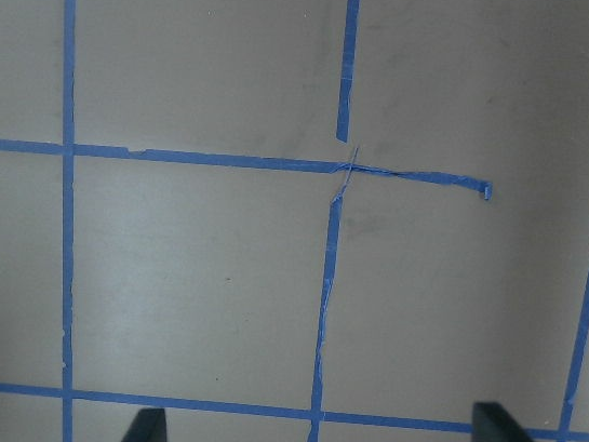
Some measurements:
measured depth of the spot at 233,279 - 46.6 cm
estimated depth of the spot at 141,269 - 46.5 cm
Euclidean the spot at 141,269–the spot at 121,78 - 17.3 cm
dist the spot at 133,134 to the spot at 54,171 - 8.2 cm
